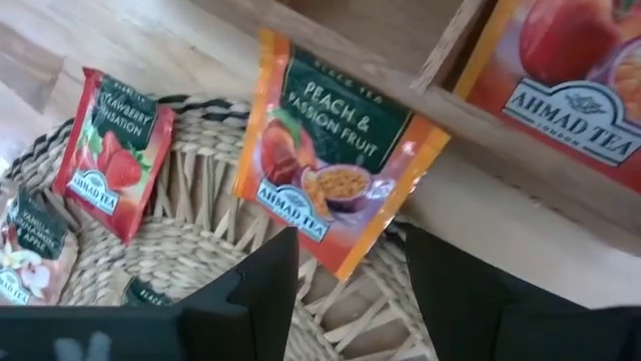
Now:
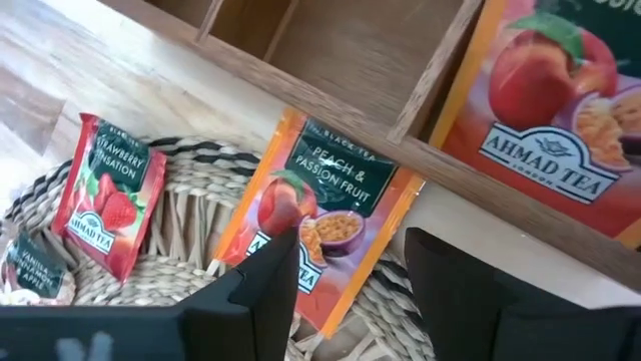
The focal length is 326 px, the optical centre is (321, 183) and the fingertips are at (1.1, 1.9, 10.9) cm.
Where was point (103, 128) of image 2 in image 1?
[107, 84]
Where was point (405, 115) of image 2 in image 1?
[430, 63]
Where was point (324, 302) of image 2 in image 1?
[333, 256]
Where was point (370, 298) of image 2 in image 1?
[384, 260]
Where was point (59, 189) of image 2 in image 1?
[60, 148]
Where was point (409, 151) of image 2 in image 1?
[431, 102]
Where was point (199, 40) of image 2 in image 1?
out of view
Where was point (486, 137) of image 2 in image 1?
[512, 94]
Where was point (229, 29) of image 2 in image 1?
out of view
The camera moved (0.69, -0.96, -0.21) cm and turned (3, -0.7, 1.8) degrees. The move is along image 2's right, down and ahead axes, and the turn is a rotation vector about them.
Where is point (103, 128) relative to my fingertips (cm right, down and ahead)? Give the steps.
Same point in image 1: (107, 84)
Lens distortion: small, but there's too little parallax to triangulate reliably
Depth ≈ 17.6 cm
Right of the camera = (x - centre x) * depth / focal length = (103 - 321) * 17.6 / 326 = -11.8 cm
Down from the camera = (y - centre y) * depth / focal length = (128 - 183) * 17.6 / 326 = -3.0 cm
From the fingertips = (right, down, depth) - fingertips = (-11.8, -3.0, 17.6) - (1.1, 1.9, 10.9) = (-12.9, -4.9, 6.7) cm
Between the fingers? no
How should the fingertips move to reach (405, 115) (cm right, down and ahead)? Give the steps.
Same point in image 1: (430, 63)
Lens distortion: small
Without the rotation = (430, 63) rotated by (-3, 0.7, -1.8) degrees = (429, 78)
Shift in y = 78 - 115 = -37 px
Pixels from centre = 78 - 183 = -105 px
Depth = (focal length * move down - pixels from centre * move ahead) / shift = (326 * (-0.96) - (-105) * (-0.21)) / (-37) = (-312.96 - 22.05) / (-37) = -335.01 / (-37) = 9.1 cm
Right of the camera = (x - centre x) * depth / focal length = (405 - 321) * 9.1 / 326 = 2.3 cm
Down from the camera = (y - centre y) * depth / focal length = (115 - 183) * 9.1 / 326 = -1.9 cm
From the fingertips = (right, down, depth) - fingertips = (2.3, -1.9, 9.1) - (1.1, 1.9, 10.9) = (1.2, -3.8, -1.8) cm
Between the fingers? no
